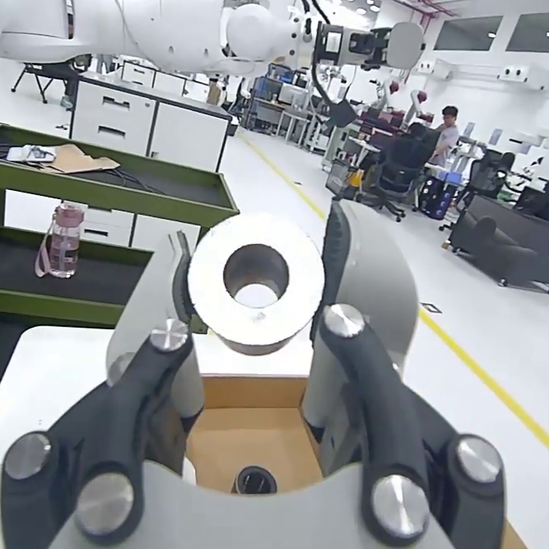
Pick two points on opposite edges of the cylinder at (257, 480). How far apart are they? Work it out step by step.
Physical size ≈ 4.7 cm
Endpoints: (234, 480), (275, 480)
Size in pixels = 275 - 234 = 41 px
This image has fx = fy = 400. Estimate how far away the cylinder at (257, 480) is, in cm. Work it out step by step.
Distance from the camera = focal length · physical size / size in pixels = 400 · 4.7 / 41 = 45.9 cm
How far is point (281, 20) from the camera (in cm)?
54.0
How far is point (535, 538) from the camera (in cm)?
122.5
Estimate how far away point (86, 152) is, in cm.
110.2
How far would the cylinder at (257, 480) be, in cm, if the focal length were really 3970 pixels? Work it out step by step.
Distance from the camera = focal length · physical size / size in pixels = 3970 · 4.7 / 41 = 455.1 cm
